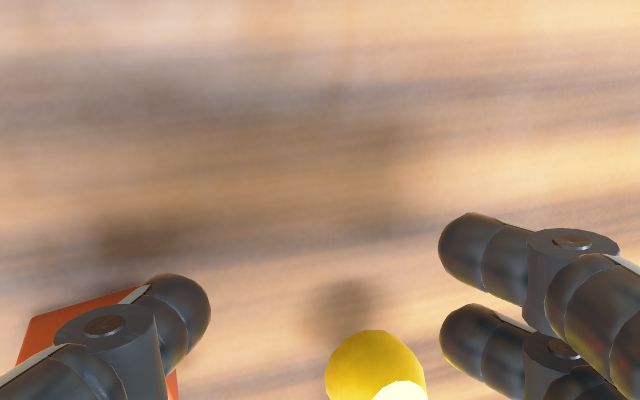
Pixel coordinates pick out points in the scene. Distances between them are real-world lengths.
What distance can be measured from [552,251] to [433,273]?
99mm

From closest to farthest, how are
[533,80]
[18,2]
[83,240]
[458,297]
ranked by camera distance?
1. [18,2]
2. [83,240]
3. [533,80]
4. [458,297]

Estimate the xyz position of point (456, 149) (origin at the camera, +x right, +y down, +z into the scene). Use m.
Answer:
(0.046, -0.017, 0.179)

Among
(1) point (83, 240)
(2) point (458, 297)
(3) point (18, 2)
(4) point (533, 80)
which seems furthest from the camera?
(2) point (458, 297)

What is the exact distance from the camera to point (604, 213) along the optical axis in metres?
0.21

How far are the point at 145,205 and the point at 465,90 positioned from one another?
0.10 meters

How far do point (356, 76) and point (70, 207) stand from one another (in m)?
0.09

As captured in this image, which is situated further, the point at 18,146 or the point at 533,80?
the point at 533,80

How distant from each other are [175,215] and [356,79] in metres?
0.07

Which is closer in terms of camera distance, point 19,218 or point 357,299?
point 19,218

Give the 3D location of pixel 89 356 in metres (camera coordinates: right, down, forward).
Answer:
(-0.040, 0.027, 0.094)

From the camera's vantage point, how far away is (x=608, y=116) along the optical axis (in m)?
0.19

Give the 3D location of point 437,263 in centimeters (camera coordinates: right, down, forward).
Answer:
(4.3, 2.3, 19.4)

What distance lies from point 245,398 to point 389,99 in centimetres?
11.5

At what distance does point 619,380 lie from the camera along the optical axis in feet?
0.26

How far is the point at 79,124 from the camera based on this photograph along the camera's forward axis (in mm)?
141

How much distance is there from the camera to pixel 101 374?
9.2 centimetres

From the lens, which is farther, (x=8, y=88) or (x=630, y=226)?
(x=630, y=226)

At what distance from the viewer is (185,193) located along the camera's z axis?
0.513ft

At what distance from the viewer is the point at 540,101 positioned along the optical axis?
0.598 ft

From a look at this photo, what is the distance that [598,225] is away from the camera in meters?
0.21

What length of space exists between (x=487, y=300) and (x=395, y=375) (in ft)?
0.26

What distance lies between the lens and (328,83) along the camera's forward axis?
6.20 inches
